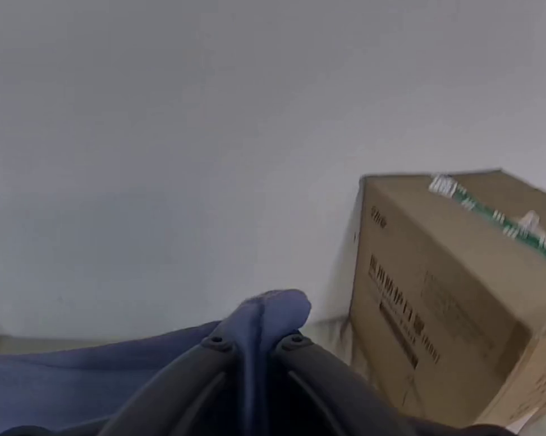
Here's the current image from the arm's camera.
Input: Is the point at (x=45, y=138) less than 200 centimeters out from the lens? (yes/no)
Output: yes
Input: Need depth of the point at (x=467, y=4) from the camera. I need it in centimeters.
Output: 68.1 centimeters
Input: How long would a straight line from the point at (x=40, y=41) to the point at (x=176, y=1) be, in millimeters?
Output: 359 millimeters
